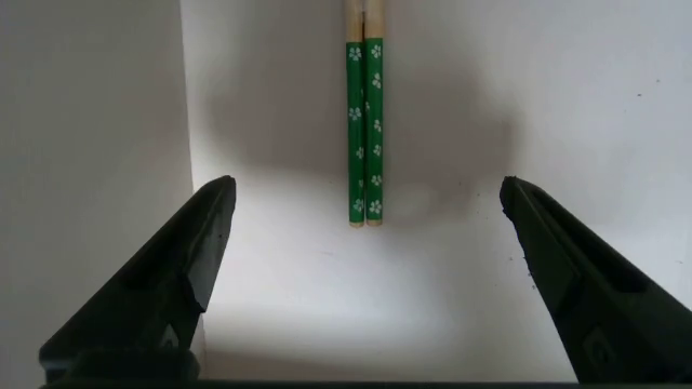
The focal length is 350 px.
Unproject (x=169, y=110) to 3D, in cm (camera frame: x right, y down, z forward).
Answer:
(-7.3, -3.4, 14.5)

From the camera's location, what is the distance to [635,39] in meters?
0.131

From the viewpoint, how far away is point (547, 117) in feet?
0.460

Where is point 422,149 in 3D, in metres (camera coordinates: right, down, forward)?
(0.032, -0.018, 0.148)

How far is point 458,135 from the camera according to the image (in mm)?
145

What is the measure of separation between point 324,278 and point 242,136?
0.074 m

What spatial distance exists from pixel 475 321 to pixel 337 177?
93 mm

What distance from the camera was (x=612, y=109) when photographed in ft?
0.451

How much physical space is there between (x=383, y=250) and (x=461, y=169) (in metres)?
0.049

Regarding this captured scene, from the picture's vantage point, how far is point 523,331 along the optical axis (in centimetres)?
16.4

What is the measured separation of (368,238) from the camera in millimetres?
159

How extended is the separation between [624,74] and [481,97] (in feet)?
0.175

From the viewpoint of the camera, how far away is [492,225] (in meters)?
0.152

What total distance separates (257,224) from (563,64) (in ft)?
0.467

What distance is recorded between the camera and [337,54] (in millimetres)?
142

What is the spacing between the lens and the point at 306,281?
167 millimetres

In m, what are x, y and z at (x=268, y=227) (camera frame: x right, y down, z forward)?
(-0.035, 0.016, 0.162)

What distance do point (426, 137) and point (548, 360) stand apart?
122 mm
